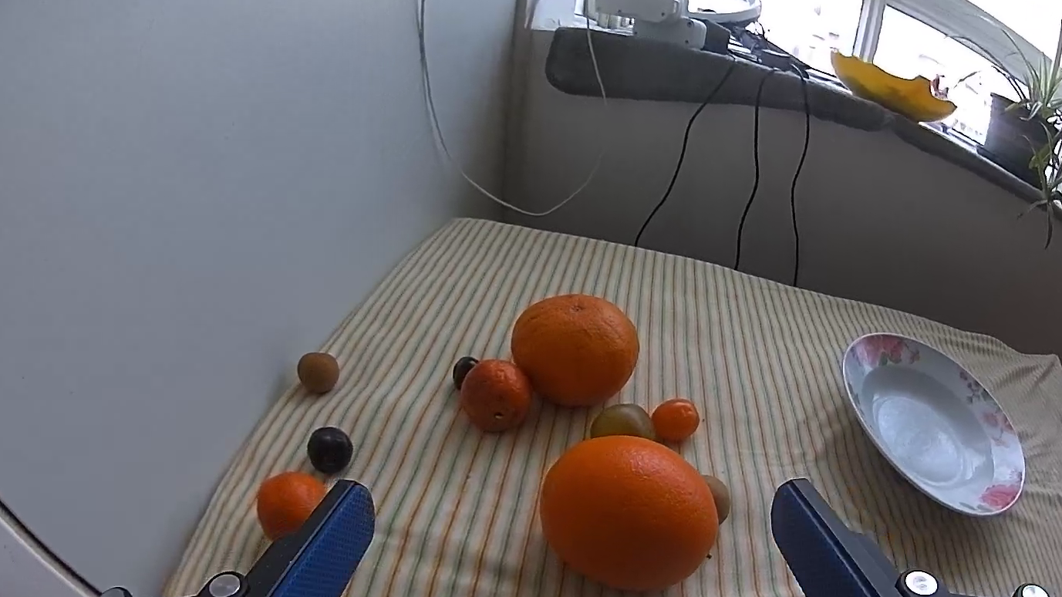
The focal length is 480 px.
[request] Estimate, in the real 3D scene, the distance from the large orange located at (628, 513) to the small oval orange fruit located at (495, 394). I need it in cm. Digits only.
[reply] 10.4
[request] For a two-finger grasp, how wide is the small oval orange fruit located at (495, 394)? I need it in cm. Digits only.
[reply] 3.9
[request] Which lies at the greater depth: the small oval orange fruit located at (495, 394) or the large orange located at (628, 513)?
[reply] small oval orange fruit
